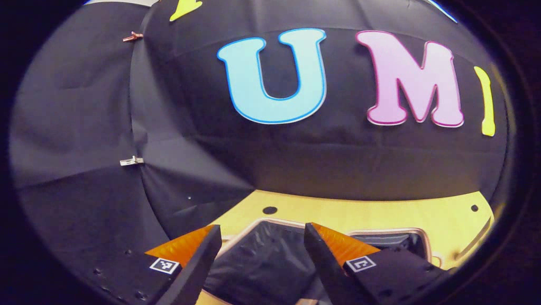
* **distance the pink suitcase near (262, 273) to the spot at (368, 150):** 43cm
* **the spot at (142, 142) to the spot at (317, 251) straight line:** 70cm
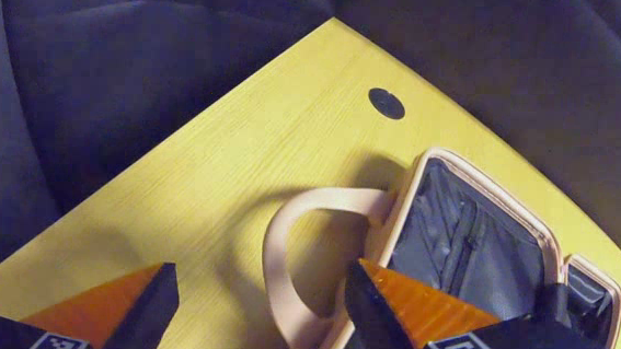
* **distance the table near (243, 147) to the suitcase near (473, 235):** 22cm
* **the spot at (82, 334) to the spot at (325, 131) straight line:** 29cm
